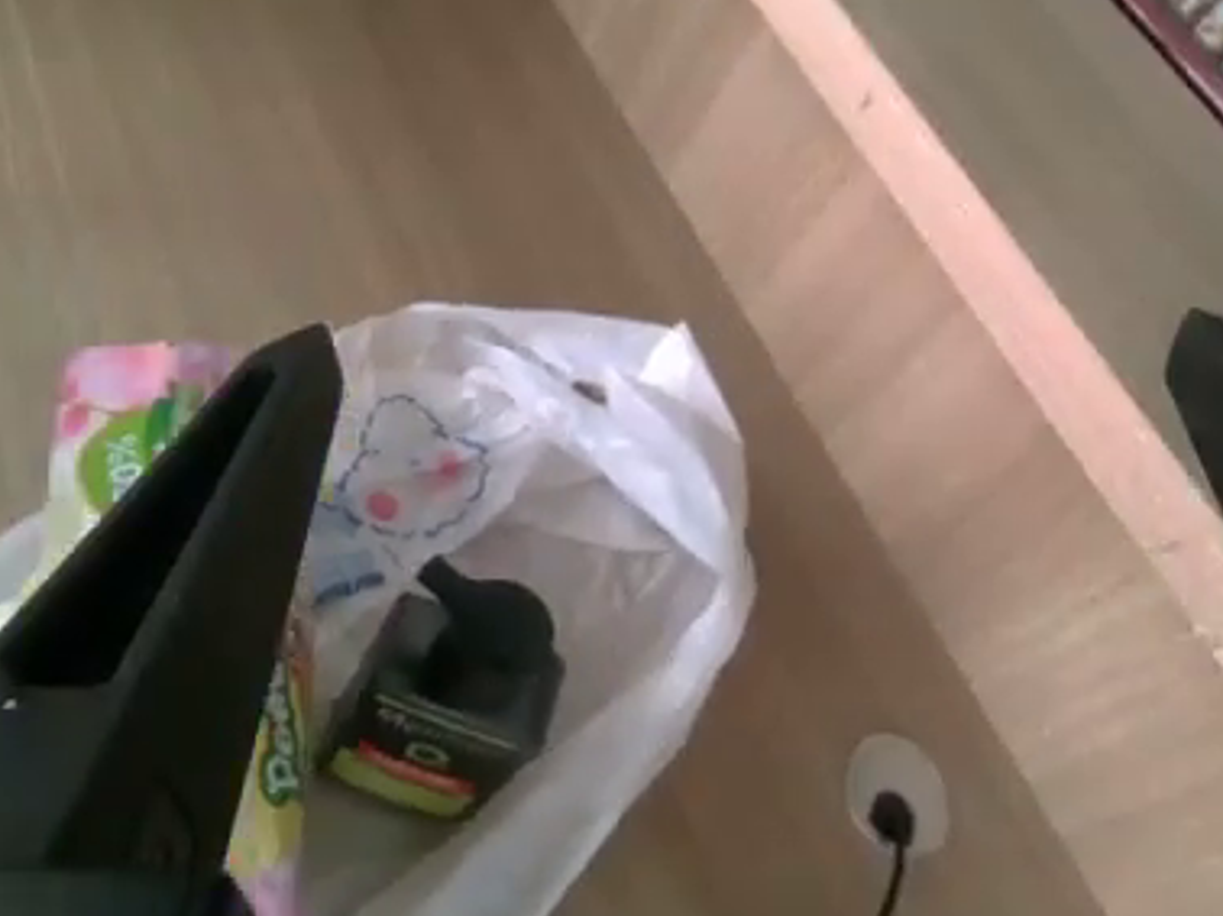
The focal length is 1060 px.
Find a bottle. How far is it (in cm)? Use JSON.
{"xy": [444, 687], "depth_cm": 32.2}
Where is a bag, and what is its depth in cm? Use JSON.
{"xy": [574, 477], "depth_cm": 47.7}
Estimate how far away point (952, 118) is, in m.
0.307
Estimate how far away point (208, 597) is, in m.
0.086
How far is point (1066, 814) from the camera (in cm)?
54.2
